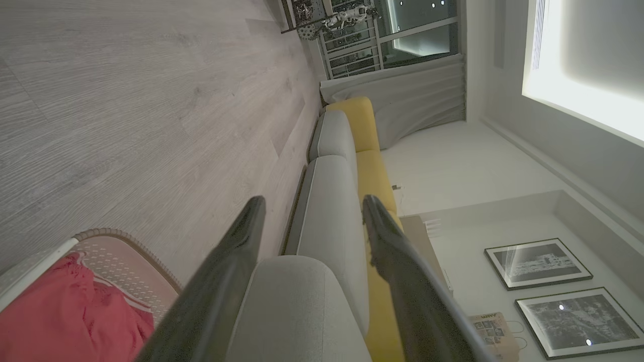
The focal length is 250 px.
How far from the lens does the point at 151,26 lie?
0.679m

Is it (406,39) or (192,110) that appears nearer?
(192,110)

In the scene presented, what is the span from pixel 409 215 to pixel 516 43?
2535 millimetres

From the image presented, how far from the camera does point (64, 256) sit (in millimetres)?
327

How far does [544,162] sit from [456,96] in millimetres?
1495

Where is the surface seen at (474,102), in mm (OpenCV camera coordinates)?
(2277, -1042, 3593)

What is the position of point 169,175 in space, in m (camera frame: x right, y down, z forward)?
(-0.398, 0.008, 0.644)

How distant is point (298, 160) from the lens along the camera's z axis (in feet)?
5.980

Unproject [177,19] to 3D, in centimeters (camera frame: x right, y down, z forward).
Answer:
(-47.3, -50.9, 80.0)

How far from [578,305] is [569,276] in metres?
0.245

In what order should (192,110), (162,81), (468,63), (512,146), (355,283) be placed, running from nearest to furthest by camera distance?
(162,81) < (192,110) < (355,283) < (512,146) < (468,63)

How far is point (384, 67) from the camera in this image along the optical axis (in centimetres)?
373.8

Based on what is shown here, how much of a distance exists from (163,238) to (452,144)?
354.5cm

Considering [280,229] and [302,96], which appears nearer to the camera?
[280,229]

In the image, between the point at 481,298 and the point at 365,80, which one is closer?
the point at 481,298

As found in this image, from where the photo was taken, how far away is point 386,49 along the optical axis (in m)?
3.628

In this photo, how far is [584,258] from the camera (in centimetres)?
191.0

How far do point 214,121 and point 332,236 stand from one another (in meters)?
0.705

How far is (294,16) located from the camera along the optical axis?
270.6cm

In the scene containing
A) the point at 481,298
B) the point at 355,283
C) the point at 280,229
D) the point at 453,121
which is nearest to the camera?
the point at 355,283

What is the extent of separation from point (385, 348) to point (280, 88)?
66.80 inches

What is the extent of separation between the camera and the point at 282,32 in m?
2.089

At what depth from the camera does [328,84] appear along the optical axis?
3523 millimetres
